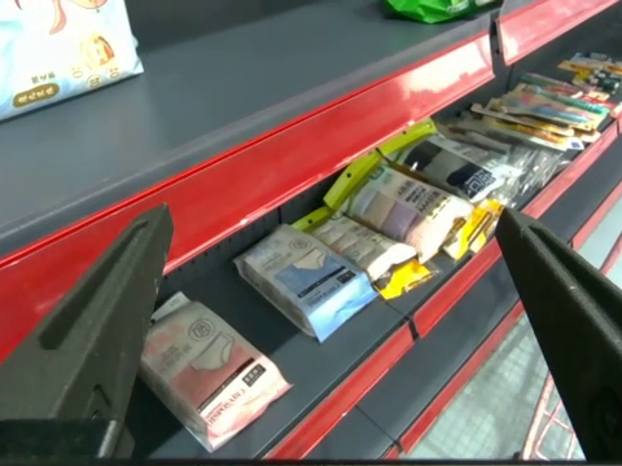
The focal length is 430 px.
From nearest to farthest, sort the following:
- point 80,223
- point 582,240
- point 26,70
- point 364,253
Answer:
point 80,223
point 26,70
point 364,253
point 582,240

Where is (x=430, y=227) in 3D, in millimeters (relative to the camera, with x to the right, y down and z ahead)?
(200, -9, 713)

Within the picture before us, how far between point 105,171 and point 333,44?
0.20 meters

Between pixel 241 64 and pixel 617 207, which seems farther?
pixel 617 207

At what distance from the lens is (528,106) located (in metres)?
1.08

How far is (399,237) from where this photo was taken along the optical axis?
2.387 ft

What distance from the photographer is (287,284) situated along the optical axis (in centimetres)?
64.1

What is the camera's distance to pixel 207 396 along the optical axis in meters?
0.52

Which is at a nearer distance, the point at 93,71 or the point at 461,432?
the point at 93,71

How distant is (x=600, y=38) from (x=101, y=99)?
5.708 ft

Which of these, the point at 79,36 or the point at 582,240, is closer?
the point at 79,36

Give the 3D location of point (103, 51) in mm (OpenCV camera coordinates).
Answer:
(-129, -113, 262)

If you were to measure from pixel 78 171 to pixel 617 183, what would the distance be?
171.4 centimetres

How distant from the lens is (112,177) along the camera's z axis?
196 millimetres

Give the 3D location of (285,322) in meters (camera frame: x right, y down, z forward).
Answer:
(-0.038, 0.138, 0.646)

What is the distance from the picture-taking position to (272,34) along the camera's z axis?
13.54 inches

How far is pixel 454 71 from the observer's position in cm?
34.3

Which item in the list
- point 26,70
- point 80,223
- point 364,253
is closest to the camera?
point 80,223

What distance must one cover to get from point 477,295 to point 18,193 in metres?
1.13

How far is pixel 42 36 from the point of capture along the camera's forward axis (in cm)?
23.6

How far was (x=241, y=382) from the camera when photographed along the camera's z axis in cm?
53.0

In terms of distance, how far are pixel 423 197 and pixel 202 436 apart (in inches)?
20.01

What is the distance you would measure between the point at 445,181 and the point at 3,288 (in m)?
0.70
